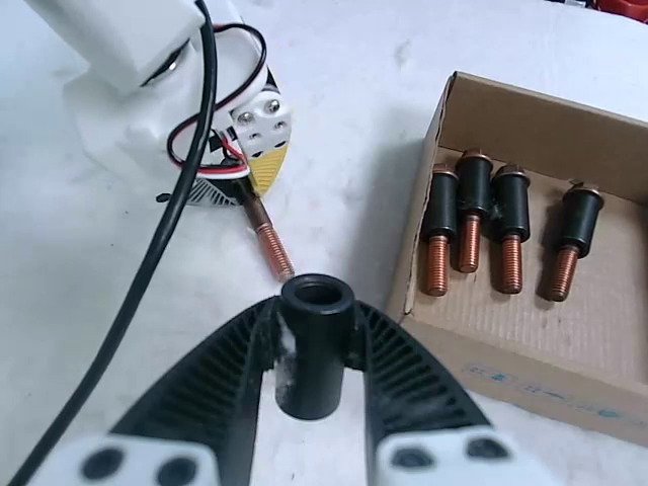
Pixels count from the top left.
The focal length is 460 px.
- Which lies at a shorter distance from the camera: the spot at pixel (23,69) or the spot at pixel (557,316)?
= spot at pixel (557,316)
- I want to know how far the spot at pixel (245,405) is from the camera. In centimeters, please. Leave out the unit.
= 9.3
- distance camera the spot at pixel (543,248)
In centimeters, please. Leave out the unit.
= 25.2
